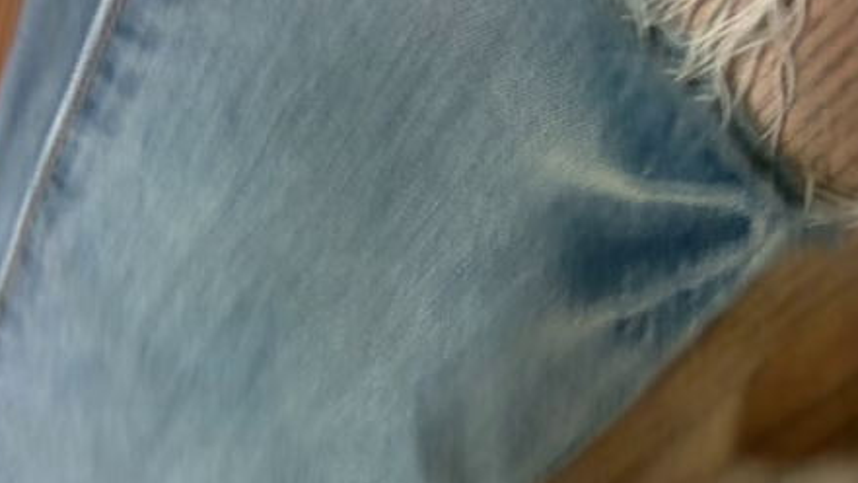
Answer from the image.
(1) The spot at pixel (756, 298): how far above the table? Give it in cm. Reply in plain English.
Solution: Its height is 0.0 cm.
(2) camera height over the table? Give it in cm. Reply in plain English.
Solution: It's 10.2 cm up.
